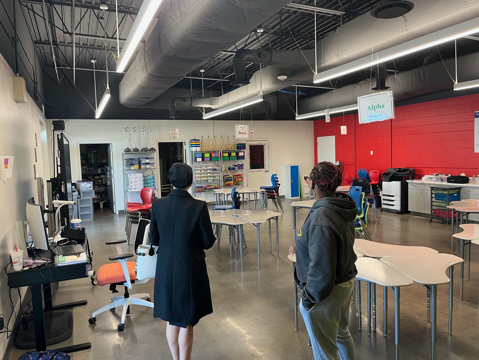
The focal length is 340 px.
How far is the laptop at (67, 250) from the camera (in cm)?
324.2
